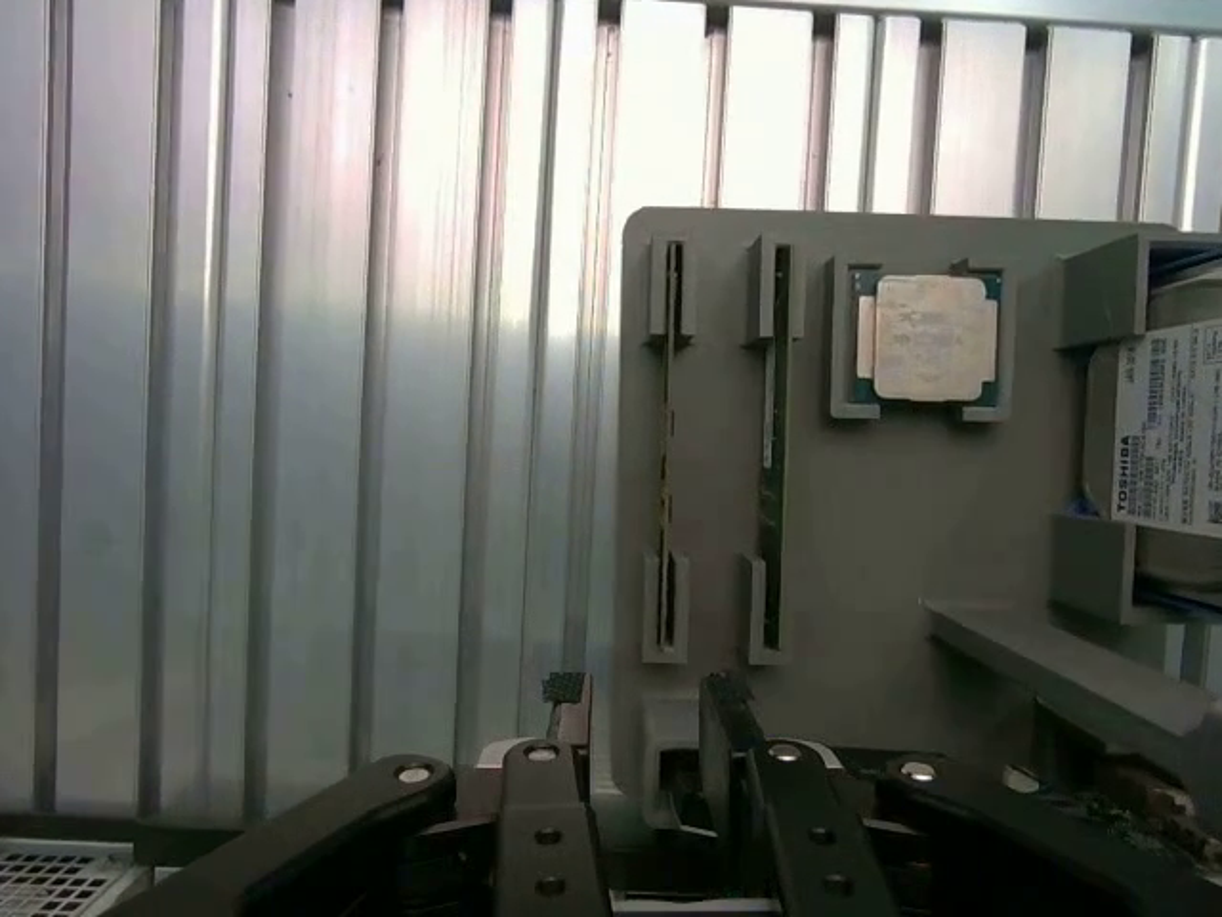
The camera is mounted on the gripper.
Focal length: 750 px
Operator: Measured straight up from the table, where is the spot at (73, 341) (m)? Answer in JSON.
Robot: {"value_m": 0.00}
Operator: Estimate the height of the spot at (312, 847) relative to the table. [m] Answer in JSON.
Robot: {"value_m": 0.20}
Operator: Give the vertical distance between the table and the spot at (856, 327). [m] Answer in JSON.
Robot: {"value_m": 0.02}
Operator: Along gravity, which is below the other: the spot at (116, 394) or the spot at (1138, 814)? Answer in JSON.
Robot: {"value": "spot at (116, 394)"}
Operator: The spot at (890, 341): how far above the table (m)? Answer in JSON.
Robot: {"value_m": 0.02}
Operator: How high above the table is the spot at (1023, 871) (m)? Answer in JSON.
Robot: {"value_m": 0.20}
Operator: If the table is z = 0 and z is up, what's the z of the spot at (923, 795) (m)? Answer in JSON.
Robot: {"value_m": 0.19}
